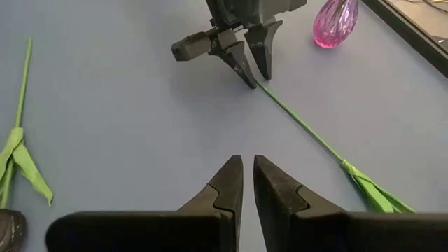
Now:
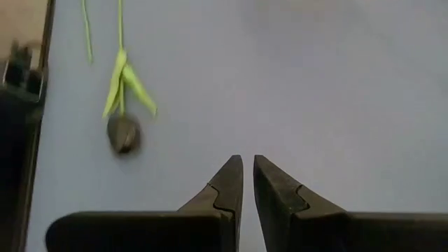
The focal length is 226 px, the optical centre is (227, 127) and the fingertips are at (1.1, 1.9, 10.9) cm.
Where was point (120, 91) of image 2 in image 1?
[6, 177]
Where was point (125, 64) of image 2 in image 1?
[19, 145]
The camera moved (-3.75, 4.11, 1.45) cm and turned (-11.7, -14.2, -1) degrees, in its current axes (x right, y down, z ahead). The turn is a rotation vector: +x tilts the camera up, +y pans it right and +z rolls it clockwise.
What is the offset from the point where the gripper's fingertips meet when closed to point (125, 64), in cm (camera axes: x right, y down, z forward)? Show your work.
Match in image 1: (19, 145)
Lens distortion: small
Corrected for the turn = (19, 145) rotated by (11.7, 14.2, 1) degrees = (104, 97)
Shift in y = 97 − 64 = 33 px
Pixels from centre = 97 − 127 = -30 px
Depth = (focal length × move down − pixels from centre × move ahead) / shift = (226 × 4.11 − (-30) × 1.45) / 33 = (928.86 − (-43.5)) / 33 = 972.36 / 33 = 29.5 cm
Right of the camera = (x − centre x) × depth / focal length = (125 − 227) × 29.5 / 226 = -13.3 cm
Down from the camera = (y − centre y) × depth / focal length = (64 − 127) × 29.5 / 226 = -8.2 cm
Offset = (right, down, depth) − fingertips = (-13.3, -8.2, 29.5) − (1.1, 1.9, 10.9) = (-14.4, -10.1, 18.6) cm
Between the fingers? no
